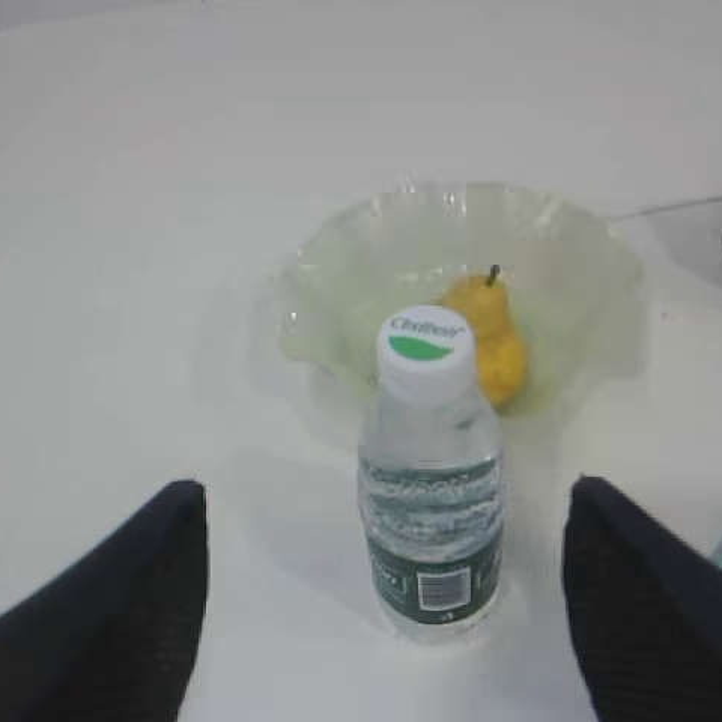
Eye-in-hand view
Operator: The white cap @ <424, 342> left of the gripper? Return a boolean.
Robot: false
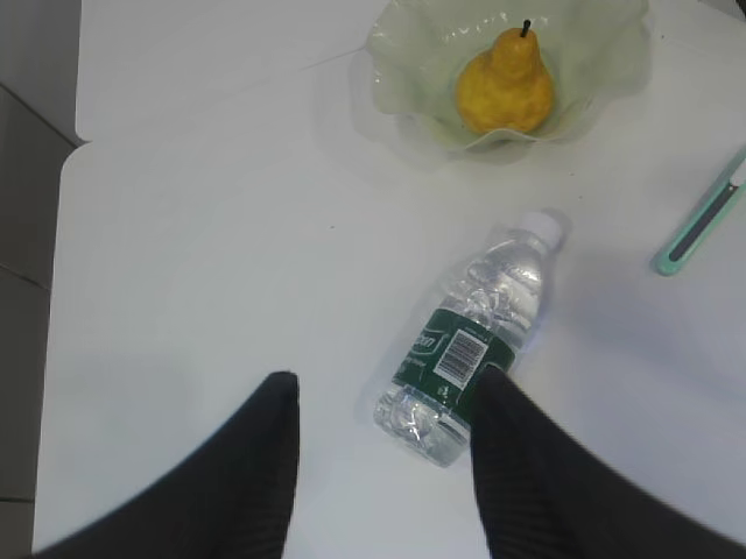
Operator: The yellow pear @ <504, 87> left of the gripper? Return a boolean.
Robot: false
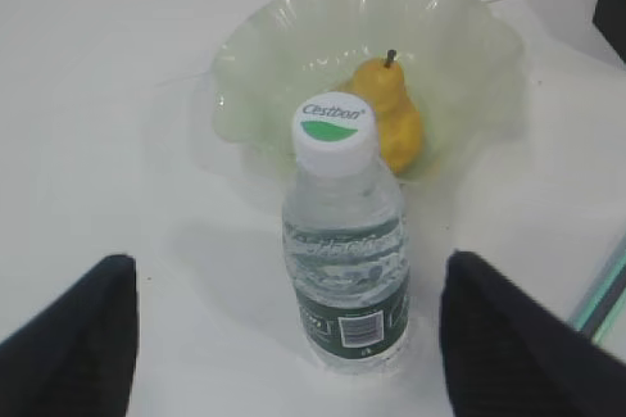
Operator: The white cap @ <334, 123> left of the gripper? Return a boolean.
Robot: false
